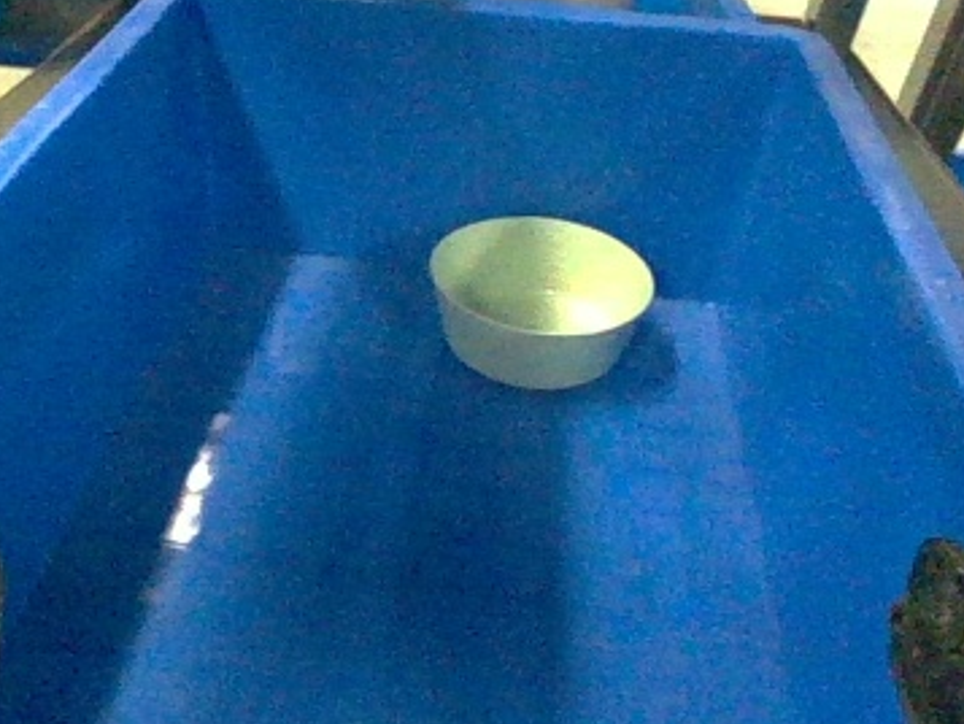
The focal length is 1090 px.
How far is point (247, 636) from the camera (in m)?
0.45
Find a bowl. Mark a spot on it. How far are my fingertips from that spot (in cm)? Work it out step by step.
Where the fingertips would meet: pixel (447, 556), depth ≈ 10.1 cm
Bowl: pixel (541, 298), depth ≈ 64.0 cm
Forward = object depth - fingertip depth = 64.0 - 10.1 = 53.9 cm
Right of the fingertips ≈ 10.3 cm
Down from the fingertips ≈ -3.0 cm
Distance = √(forward² + right² + down²) = √(53.9² + 10.3² + (-3.0)²) = 55.0 cm
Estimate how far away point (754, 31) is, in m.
0.57
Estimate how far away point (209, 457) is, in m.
0.53
